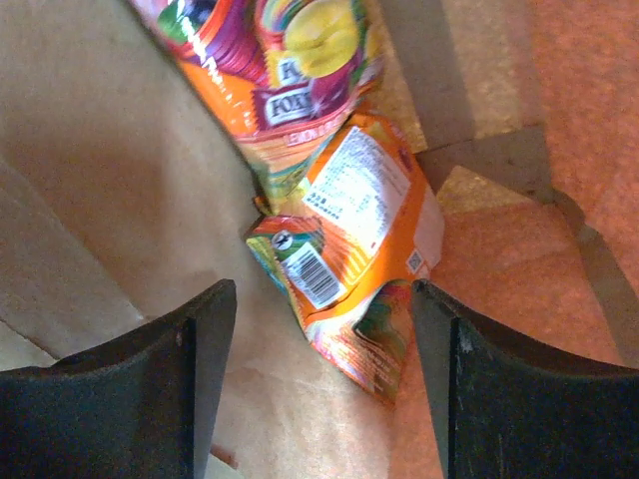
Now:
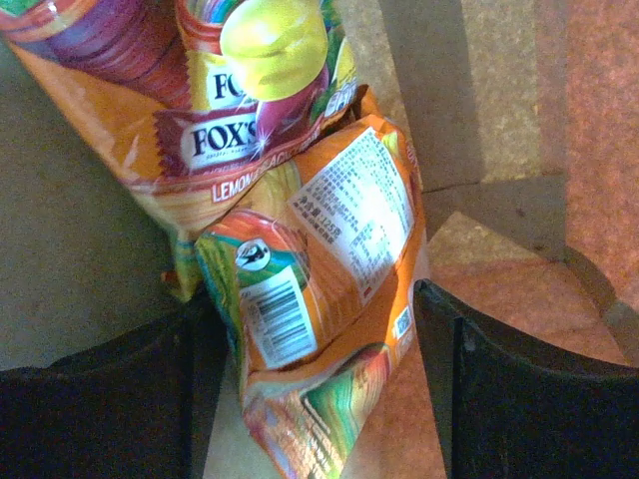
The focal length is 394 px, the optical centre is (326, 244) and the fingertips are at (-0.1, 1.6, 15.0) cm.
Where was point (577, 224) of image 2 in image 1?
[558, 167]
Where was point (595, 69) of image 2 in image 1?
[549, 37]
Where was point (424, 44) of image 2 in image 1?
[416, 30]
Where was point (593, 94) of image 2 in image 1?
[550, 56]
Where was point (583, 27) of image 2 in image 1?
[537, 5]
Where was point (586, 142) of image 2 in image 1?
[552, 96]
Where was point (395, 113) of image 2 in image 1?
[399, 87]
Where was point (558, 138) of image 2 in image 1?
[532, 95]
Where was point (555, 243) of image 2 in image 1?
[543, 187]
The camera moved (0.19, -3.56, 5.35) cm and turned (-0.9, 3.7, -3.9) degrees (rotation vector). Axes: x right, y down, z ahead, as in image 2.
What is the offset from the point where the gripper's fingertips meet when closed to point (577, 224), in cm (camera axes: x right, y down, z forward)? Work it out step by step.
Same point in image 1: (558, 167)
Lens distortion: small
With the camera's turn undone = (558, 167) rotated by (0.9, -3.7, 3.9) degrees = (530, 178)
Disparity in x = 530 - 577 = -47 px
Pixels from centre = 530 - 326 = 204 px
Depth = (focal length * move right - pixels from centre * move ahead) / disparity = (394 * 0.19 - 204 * 5.35) / (-47) = (74.86 - 1091.4) / (-47) = -1016.54 / (-47) = 21.6 cm
Right of the camera ~ 14.0 cm
Down from the camera ~ -1.2 cm
Offset = (right, down, depth) - fingertips = (14.0, -1.2, 21.6) - (-0.1, 1.6, 15.0) = (14.1, -2.8, 6.6) cm
Between the fingers? no
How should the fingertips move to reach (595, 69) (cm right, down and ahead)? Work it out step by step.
Same point in image 1: (549, 37)
Lens distortion: small
With the camera's turn undone = (549, 37) rotated by (0.9, -3.7, 3.9) degrees = (531, 51)
Disparity in x = 531 - 595 = -64 px
Pixels from centre = 531 - 326 = 205 px
Depth = (focal length * move right - pixels from centre * move ahead) / disparity = (394 * 0.19 - 205 * 5.35) / (-64) = (74.86 - 1096.75) / (-64) = -1021.89 / (-64) = 16.0 cm
Right of the camera ~ 11.1 cm
Down from the camera ~ -7.3 cm
Offset = (right, down, depth) - fingertips = (11.1, -7.3, 16.0) - (-0.1, 1.6, 15.0) = (11.2, -8.9, 1.0) cm
Between the fingers? no
